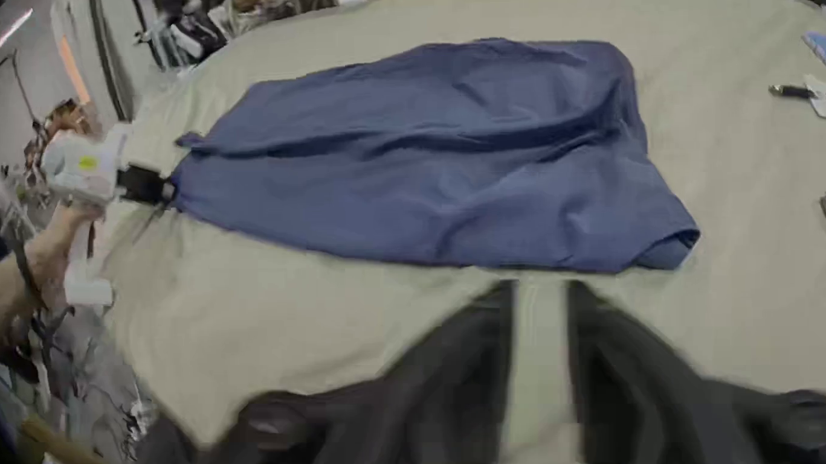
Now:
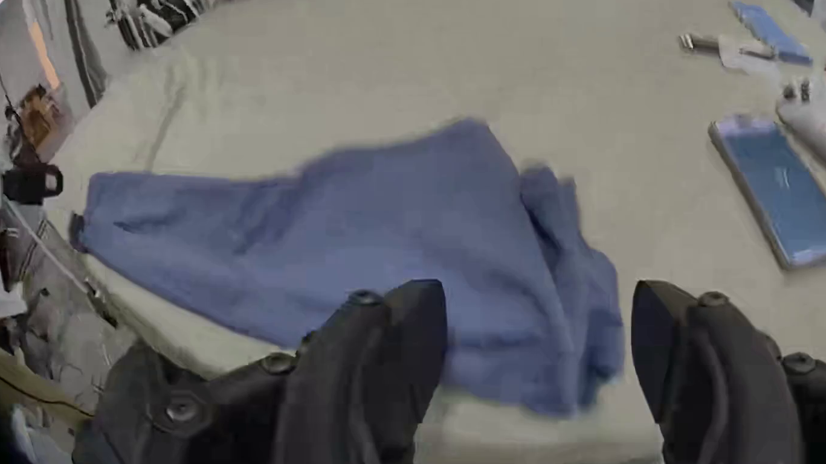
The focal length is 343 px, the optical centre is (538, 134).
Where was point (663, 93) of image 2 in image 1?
[768, 156]
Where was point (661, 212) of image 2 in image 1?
[788, 312]
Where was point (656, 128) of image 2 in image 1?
[769, 202]
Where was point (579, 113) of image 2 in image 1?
[685, 187]
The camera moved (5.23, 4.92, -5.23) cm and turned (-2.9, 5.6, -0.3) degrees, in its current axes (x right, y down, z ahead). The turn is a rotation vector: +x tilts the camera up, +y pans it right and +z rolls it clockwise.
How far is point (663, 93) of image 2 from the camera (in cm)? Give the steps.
Same point in image 1: (768, 156)
Lens distortion: too large to triangulate
Depth ≈ 34.1 cm
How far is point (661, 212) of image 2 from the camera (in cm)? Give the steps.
Same point in image 1: (788, 312)
Lens distortion: too large to triangulate
Depth ≈ 23.4 cm
